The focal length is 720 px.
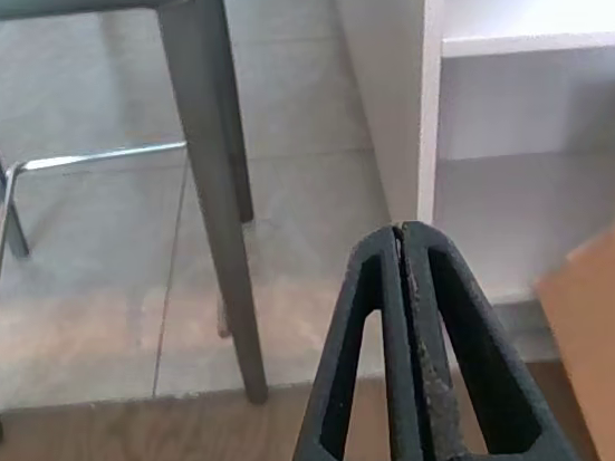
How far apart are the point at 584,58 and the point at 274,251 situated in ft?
1.84

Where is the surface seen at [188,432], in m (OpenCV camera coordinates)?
(-0.150, 0.256, 0.900)

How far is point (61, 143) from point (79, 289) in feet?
1.62

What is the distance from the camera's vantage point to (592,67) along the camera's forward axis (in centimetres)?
105.5

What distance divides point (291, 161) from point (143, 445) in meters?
0.68

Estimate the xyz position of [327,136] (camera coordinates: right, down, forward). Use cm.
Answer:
(4.2, -18.8, 147.1)

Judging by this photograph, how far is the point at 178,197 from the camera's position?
1.33 metres

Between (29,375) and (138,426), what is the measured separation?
0.20m

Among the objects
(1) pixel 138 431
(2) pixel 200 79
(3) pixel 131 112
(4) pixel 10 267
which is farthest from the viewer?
(3) pixel 131 112

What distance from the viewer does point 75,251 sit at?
4.012 ft

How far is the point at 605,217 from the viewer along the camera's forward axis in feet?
3.25

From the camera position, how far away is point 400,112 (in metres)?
0.88

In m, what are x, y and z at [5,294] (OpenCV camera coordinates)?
(-0.475, 0.102, 1.144)

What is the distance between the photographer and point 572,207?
1.02m

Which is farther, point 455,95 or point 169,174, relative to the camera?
point 169,174

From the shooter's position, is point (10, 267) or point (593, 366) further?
point (10, 267)

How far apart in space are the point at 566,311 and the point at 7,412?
28.38 inches

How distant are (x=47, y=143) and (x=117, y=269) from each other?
488 millimetres

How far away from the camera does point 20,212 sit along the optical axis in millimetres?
1328

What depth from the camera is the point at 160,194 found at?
134.5 centimetres

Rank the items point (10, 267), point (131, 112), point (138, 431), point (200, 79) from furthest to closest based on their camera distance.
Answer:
point (131, 112) → point (10, 267) → point (138, 431) → point (200, 79)

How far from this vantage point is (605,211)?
3.282 ft
